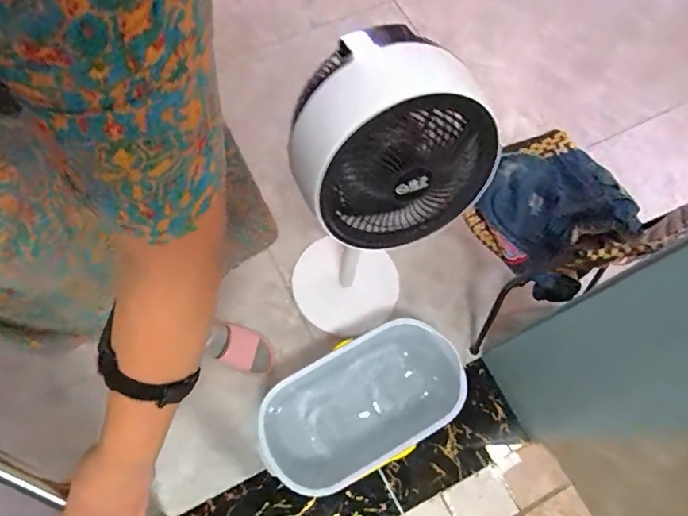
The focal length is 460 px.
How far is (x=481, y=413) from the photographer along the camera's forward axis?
1161mm

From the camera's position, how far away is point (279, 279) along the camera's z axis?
1261mm

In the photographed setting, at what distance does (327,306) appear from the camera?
1.23 metres

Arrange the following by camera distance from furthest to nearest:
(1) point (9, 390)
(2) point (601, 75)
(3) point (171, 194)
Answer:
(2) point (601, 75) → (1) point (9, 390) → (3) point (171, 194)

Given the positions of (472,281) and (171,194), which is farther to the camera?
(472,281)

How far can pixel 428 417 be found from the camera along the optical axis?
41.09 inches

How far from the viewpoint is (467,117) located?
53.1cm

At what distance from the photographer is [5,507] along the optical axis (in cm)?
159.8

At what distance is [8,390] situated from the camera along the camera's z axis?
3.617ft

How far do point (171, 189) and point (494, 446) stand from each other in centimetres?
111.7

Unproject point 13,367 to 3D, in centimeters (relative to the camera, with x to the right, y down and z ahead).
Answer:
(-84.0, 27.8, 112.0)

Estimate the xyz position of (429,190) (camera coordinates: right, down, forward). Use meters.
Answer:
(0.106, -0.082, 0.598)

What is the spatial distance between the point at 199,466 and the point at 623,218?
3.560ft

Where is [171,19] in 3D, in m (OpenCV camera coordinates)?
(-0.068, -0.093, 0.186)

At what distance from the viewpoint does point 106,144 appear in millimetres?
217

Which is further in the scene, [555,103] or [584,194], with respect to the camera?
[555,103]

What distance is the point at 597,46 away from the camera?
155.0cm

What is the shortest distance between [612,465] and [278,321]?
810 millimetres

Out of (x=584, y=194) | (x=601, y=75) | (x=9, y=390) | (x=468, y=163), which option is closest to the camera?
(x=468, y=163)

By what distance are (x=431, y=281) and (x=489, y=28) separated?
90.0cm

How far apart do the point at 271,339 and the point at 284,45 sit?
940 millimetres

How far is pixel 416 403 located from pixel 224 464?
48.2 centimetres

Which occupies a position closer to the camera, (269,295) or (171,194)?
(171,194)
